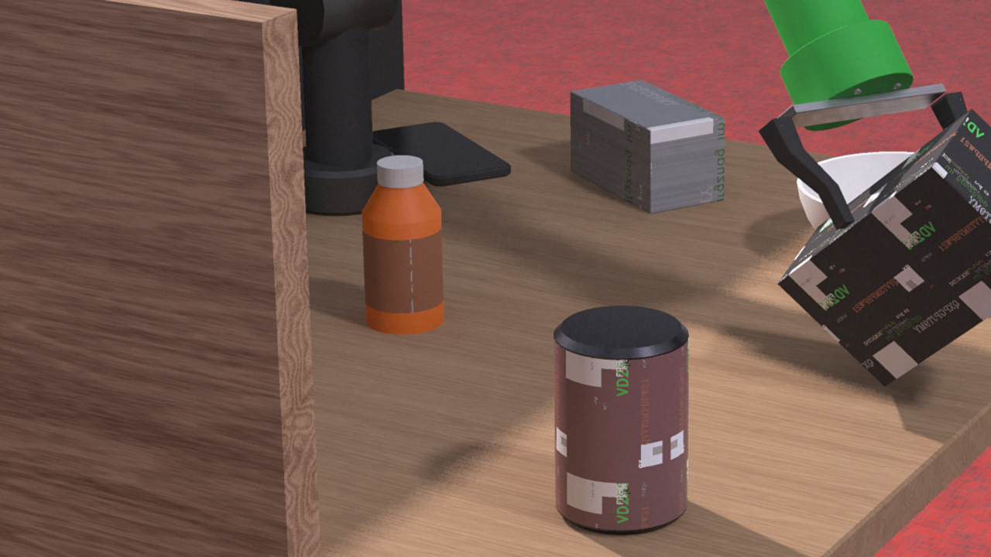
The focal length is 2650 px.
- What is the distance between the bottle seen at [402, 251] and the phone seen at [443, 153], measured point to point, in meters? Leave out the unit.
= 0.38
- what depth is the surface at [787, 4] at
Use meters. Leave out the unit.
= 1.62
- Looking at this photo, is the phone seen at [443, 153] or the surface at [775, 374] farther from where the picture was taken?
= phone seen at [443, 153]
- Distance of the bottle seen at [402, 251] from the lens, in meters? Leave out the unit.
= 1.73
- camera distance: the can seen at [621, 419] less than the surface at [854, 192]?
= Yep.
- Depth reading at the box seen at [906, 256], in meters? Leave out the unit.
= 1.56
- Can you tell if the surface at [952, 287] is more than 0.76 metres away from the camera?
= Yep.
